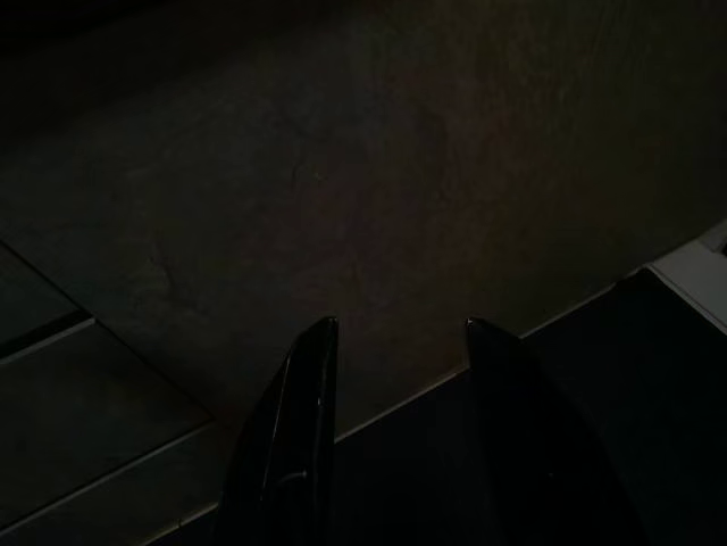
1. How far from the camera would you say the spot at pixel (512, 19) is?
0.346 metres
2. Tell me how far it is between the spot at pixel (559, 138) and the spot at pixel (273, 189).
0.299 metres
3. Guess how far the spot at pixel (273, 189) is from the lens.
0.351 metres
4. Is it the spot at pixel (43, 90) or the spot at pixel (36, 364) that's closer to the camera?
the spot at pixel (43, 90)
